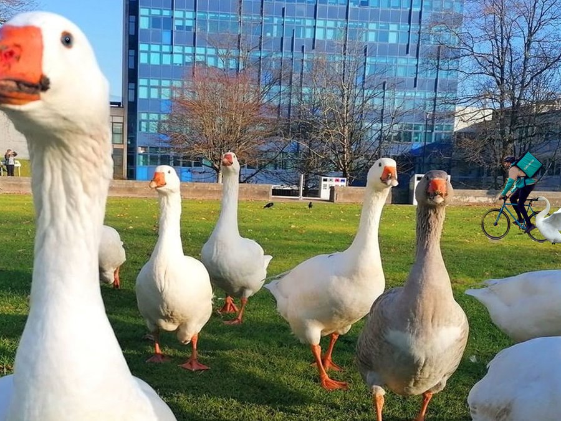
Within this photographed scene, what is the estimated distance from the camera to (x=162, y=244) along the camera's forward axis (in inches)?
183

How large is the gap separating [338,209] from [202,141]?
17145mm

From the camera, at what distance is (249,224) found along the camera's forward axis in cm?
1397

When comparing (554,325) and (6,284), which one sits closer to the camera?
(554,325)

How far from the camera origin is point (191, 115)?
35.0 m

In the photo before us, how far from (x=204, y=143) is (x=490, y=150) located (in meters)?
19.4

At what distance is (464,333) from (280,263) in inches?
218

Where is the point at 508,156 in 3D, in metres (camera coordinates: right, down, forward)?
(13.86, -3.30, 29.56)

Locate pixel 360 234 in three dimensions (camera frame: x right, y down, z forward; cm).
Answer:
(74, 22, 451)

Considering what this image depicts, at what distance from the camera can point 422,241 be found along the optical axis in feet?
11.8

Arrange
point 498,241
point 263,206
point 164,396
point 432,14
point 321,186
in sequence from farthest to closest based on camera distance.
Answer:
point 432,14 → point 321,186 → point 263,206 → point 498,241 → point 164,396

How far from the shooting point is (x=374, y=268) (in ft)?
14.6

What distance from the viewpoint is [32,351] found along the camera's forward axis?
149 centimetres

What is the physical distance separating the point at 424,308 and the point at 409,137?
42893 millimetres

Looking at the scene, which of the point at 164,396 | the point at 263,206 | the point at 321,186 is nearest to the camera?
the point at 164,396

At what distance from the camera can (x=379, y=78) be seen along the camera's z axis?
141 feet

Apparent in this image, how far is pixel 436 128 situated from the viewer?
44799 millimetres

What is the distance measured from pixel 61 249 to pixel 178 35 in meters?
45.0

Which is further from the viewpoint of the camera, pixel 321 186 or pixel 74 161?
pixel 321 186

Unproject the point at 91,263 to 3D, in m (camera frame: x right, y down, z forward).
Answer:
(-0.62, 0.17, 1.64)

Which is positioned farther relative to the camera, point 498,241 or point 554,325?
point 498,241

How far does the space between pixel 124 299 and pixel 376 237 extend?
3892 mm

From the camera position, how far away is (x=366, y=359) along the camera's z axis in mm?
3727
